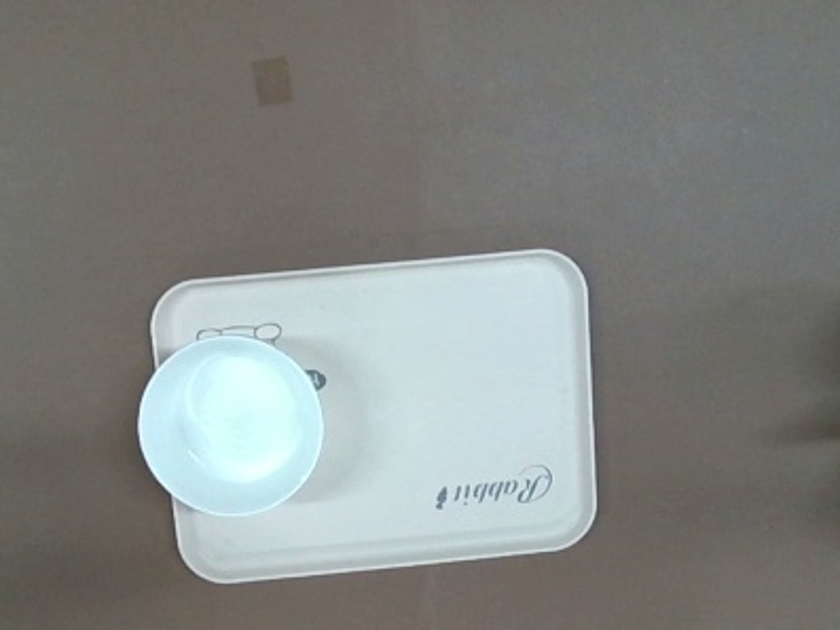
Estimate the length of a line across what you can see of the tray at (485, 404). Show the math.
Actual span ≈ 22.2 cm
Edge pixels: (362, 264), (389, 568)
Span in pixels = √((389 − 362)² + (568 − 264)²) = 305 px
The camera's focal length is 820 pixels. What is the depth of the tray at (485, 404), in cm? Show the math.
Depth = focal length × actual span / span in pixels = 820 × 22.2 / 305 = 59.7 cm
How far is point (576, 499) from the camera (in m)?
0.604
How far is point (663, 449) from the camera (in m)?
0.604
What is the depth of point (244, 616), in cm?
61.1
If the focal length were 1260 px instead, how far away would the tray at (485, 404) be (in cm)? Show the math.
Depth = focal length × actual span / span in pixels = 1260 × 22.2 / 305 = 91.7 cm
